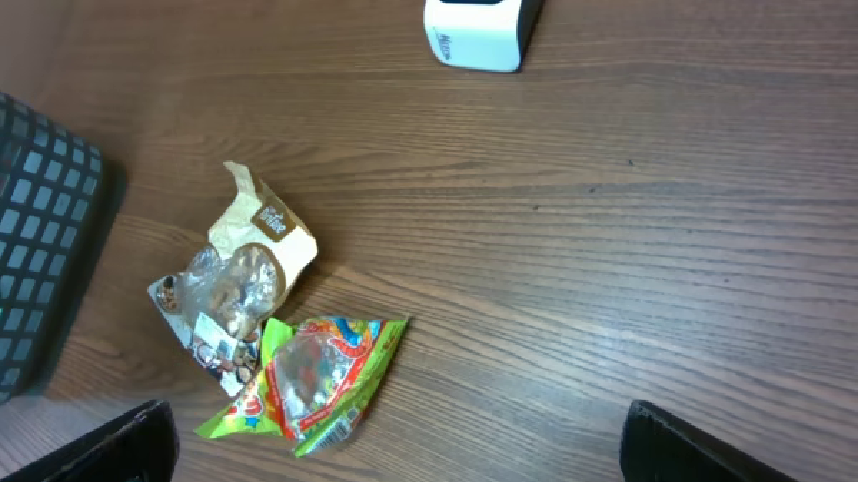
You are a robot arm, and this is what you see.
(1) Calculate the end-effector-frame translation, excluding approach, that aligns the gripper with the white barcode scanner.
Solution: Right 68 mm; up 83 mm
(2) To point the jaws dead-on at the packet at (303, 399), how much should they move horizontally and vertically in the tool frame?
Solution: Left 77 mm; down 195 mm
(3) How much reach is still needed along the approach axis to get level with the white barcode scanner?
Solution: 369 mm
